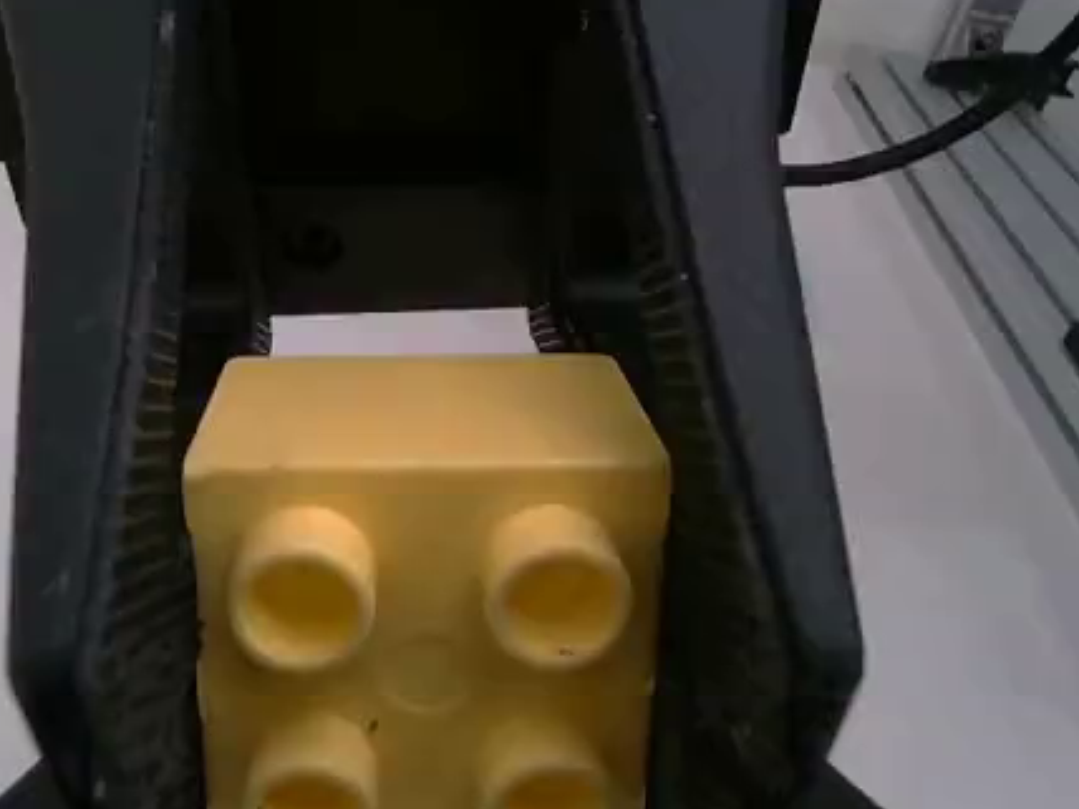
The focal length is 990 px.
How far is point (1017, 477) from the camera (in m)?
0.444
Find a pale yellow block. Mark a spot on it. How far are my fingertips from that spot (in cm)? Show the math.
Where the fingertips would meet: at (425, 619), depth ≈ 9.5 cm
Pale yellow block: at (429, 535), depth ≈ 6.1 cm
Forward = object depth − fingertip depth = 6.1 − 9.5 = -3.4 cm
Right of the fingertips ≈ 0.0 cm
Down from the fingertips ≈ -1.7 cm
Straight-line distance = √(forward² + right² + down²) = √((-3.4)² + 0.0² + (-1.7)²) = 3.8 cm
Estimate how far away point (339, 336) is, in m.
0.470
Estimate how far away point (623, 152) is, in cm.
6.6
